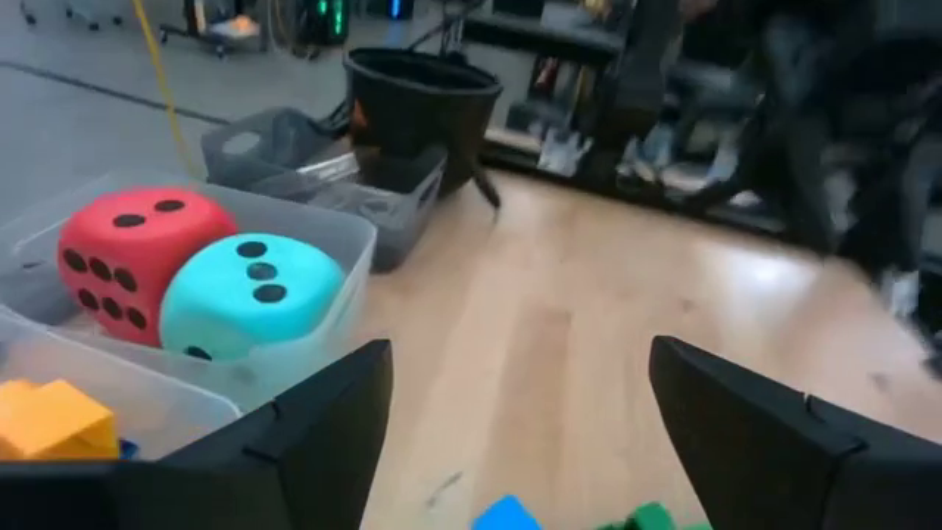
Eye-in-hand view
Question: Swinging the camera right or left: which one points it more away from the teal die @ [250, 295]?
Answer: right

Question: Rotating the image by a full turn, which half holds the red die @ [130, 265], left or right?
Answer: left

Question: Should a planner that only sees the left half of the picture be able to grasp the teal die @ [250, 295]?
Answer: yes

